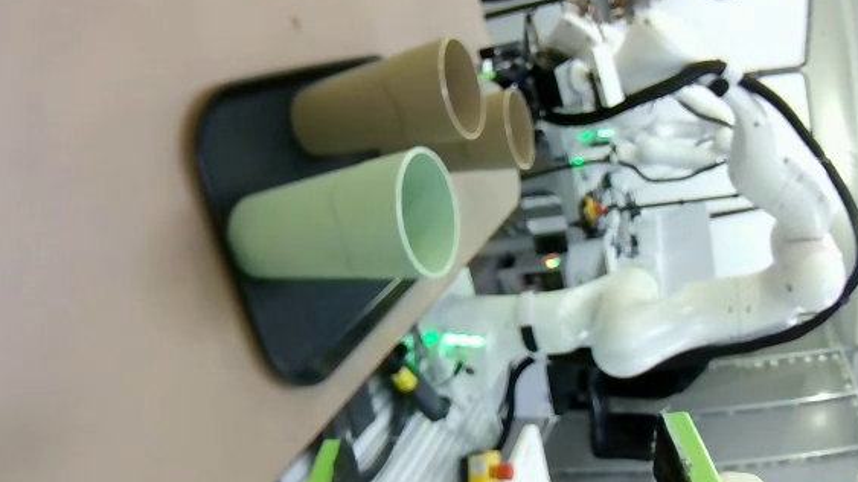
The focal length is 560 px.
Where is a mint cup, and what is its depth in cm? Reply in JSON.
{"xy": [375, 218], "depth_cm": 33.1}
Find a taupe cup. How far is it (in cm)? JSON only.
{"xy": [398, 102], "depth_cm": 42.2}
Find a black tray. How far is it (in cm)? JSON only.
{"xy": [307, 321], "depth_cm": 47.5}
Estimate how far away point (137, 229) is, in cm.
32.6
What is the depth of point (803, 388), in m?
3.428
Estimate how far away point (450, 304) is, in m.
1.034
